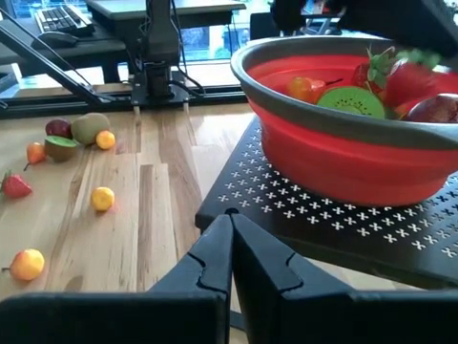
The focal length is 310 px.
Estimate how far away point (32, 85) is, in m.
0.811
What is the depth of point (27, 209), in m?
0.420
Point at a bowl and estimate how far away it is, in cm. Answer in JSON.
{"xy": [372, 161], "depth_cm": 17.0}
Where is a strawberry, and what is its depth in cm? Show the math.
Location: (15, 189)
Opposite edges: (2, 193), (20, 176)
Size in pixels = √((20 - 2)² + (193 - 176)²) = 25 px
Physical size ≈ 3.3 cm
Distance = focal length · physical size / size in pixels = 310 · 3.3 / 25 = 40.9 cm
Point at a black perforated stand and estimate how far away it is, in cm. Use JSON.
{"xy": [429, 245], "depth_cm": 19.0}
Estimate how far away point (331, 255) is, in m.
0.190
